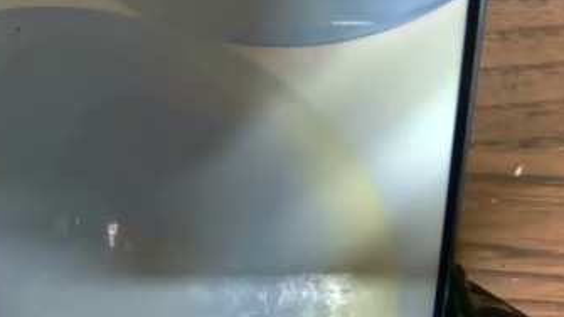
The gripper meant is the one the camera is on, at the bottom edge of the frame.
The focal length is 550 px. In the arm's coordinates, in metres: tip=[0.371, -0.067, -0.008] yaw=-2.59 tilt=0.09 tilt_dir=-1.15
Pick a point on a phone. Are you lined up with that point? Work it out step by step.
Phone: pixel (191, 24)
Going straight down, the gripper lands at: (218, 304)
Gap right in the image ≈ -0.004 m
Gap up in the image ≈ 0.051 m
Image right, in the arm's axes = (cos(yaw), sin(yaw)) = (cos(-2.59), sin(-2.59)) = (-0.852, -0.524)
Image up, in the arm's axes = (-sin(yaw), cos(yaw)) = (0.524, -0.852)
Move = gap right × image right + gap up × image up = -0.004 × (-0.852, -0.524) + 0.051 × (0.524, -0.852) = (0.030, -0.041) m
Target = tip + move = (0.371, -0.067) + (0.030, -0.041) = (0.401, -0.108) m
Length of the move = √(0.030² + (-0.041)²) = 0.051 m
Lined up (within 0.02 m)? 0.051 ≥ 0.02, so no
